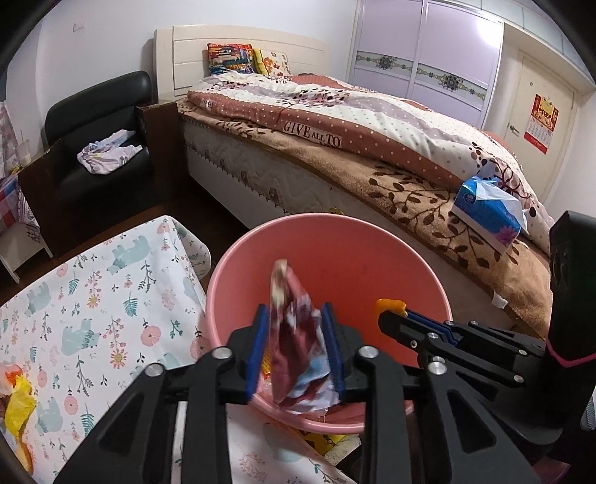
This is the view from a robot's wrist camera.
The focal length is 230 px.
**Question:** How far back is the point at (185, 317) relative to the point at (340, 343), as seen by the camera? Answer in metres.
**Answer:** 0.100 meters

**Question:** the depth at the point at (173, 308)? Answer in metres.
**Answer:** 0.191 meters

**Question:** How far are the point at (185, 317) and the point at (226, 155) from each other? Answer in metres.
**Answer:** 0.717 meters

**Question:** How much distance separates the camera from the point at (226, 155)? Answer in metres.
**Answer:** 0.751 meters

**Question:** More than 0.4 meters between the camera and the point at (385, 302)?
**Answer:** No

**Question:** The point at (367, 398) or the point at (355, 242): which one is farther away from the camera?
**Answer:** The point at (355, 242)

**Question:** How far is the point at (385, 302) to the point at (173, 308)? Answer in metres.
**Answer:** 0.186 meters

